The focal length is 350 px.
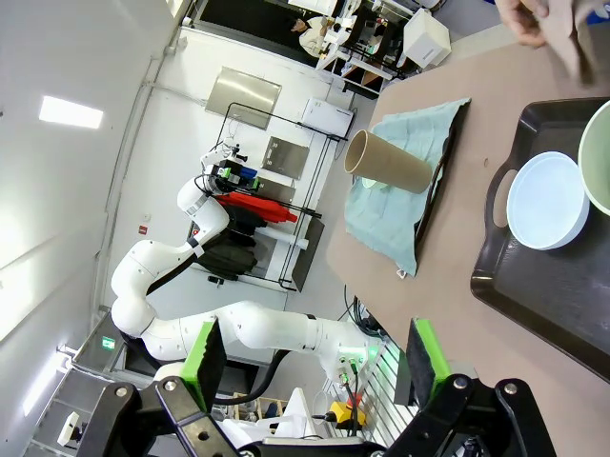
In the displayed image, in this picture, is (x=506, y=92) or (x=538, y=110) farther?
(x=506, y=92)

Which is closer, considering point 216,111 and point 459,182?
point 459,182

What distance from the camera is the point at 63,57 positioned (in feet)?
5.095

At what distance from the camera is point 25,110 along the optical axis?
4.575 feet

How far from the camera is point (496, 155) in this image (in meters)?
0.481

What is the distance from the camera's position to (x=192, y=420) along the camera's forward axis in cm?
8.1

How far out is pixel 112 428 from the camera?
0.237 ft

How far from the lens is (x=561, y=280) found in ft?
1.043

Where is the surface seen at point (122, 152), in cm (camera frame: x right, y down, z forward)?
(-210.4, -94.8, 343.0)

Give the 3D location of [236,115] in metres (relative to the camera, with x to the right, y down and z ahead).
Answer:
(-0.842, -1.413, 3.802)

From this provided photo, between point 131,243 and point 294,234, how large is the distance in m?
2.057

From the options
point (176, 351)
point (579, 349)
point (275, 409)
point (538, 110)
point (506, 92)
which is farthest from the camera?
point (275, 409)

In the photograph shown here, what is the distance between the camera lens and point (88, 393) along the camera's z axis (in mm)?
2706

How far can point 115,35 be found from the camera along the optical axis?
2098 millimetres

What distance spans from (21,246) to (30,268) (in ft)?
0.863

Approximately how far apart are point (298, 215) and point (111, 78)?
262.7 cm

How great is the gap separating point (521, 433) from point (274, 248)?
4.178 m

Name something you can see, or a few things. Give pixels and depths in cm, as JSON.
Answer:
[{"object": "tall pale green cup", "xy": [600, 170], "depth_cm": 18.2}]
